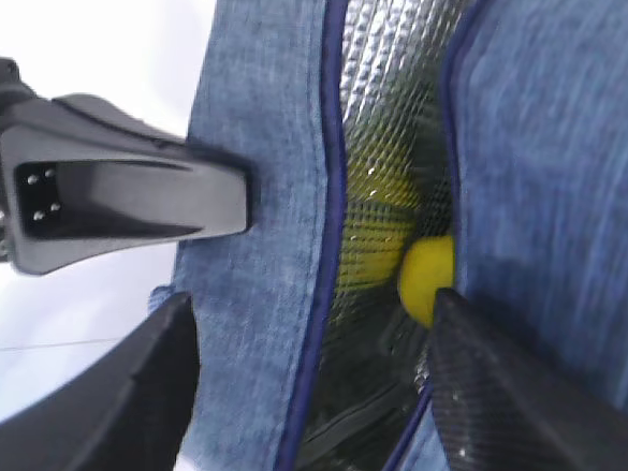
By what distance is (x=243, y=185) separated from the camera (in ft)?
0.490

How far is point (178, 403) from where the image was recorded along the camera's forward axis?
0.350 ft

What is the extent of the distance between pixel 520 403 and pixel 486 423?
1.5cm

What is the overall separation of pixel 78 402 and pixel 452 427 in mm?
70

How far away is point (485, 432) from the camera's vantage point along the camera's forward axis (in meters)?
0.091

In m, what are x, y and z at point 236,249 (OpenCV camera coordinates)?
(-0.024, 0.004, 0.160)

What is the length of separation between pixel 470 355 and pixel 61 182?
136 millimetres

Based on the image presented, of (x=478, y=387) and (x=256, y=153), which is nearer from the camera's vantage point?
(x=478, y=387)

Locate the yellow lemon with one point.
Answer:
[427, 275]

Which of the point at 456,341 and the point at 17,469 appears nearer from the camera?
the point at 17,469

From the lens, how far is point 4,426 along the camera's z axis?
0.072 meters

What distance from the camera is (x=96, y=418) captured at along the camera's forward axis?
7.4cm

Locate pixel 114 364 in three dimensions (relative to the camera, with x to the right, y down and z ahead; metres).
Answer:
(-0.033, 0.021, 0.089)

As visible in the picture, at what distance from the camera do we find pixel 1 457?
0.209 feet

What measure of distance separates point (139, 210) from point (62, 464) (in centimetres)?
10.9

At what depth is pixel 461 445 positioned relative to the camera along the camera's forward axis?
0.339 feet

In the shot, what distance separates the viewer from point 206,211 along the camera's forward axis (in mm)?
154
